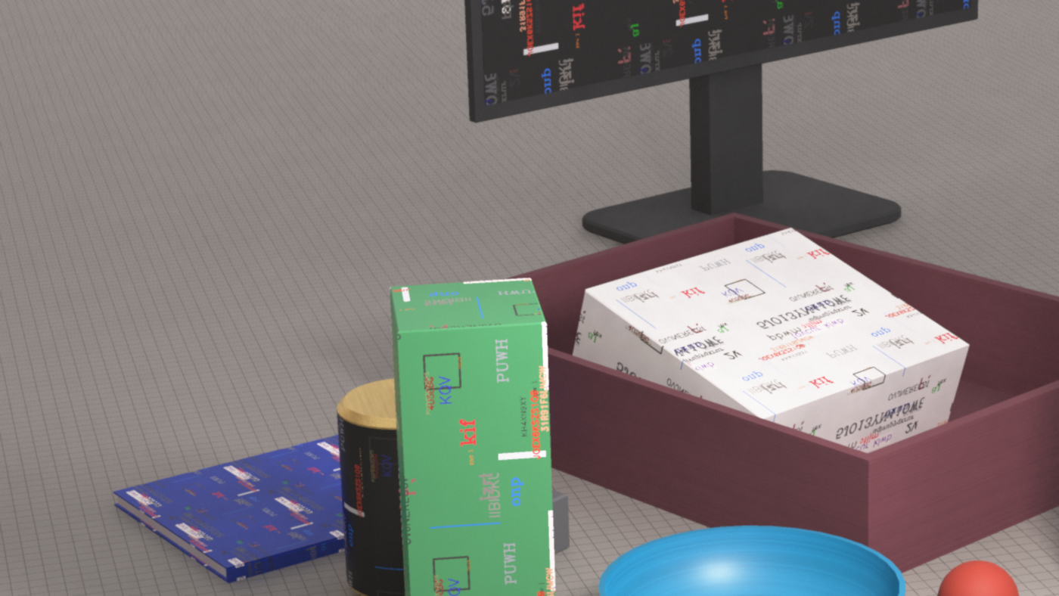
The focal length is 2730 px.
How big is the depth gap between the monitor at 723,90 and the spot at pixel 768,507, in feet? 2.0 feet
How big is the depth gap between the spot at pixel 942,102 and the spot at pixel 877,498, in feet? 3.5 feet
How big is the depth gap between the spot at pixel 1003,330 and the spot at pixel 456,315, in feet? 1.5 feet
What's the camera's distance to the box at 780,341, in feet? 5.5 feet
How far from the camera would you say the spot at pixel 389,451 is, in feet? 4.8 feet
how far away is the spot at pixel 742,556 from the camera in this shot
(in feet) 4.8 feet
